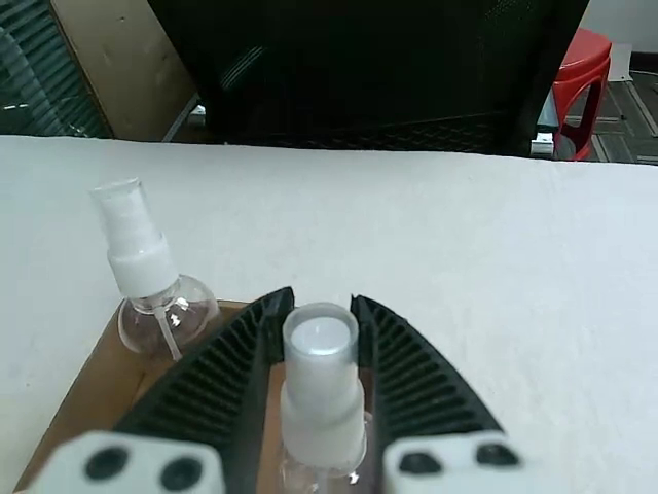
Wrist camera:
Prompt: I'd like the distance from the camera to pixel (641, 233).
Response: 33.6 centimetres from the camera.

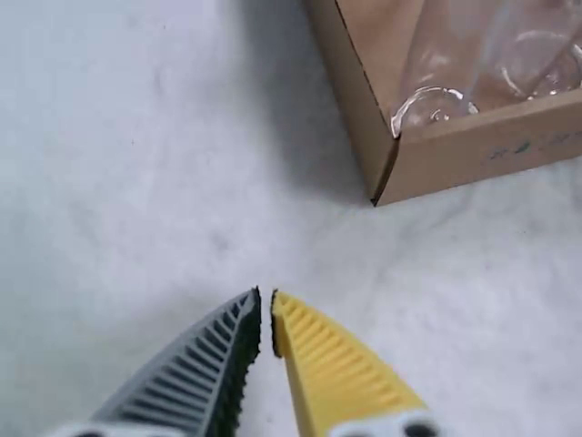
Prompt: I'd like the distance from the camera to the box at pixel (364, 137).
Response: 17.7 centimetres from the camera.

